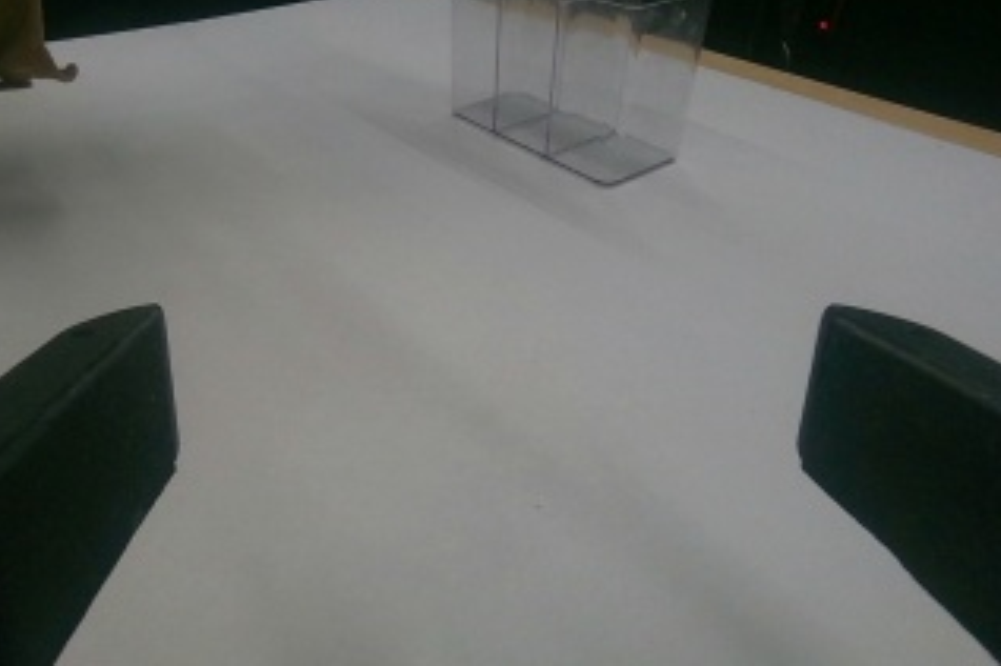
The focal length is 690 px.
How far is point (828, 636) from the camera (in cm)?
15.5
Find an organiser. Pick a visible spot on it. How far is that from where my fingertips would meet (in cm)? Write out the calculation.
Where the fingertips would meet: pixel (466, 326), depth ≈ 11.2 cm
Organiser: pixel (582, 42), depth ≈ 31.2 cm
Ahead = object depth - fingertip depth = 31.2 - 11.2 = 20.0 cm
Right of the fingertips ≈ 6.9 cm
Down from the fingertips ≈ -11.8 cm
Distance = √(ahead² + right² + down²) = √(20.0² + 6.9² + (-11.8)²) = 24.2 cm
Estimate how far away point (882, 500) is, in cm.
7.7
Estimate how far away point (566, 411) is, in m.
0.213
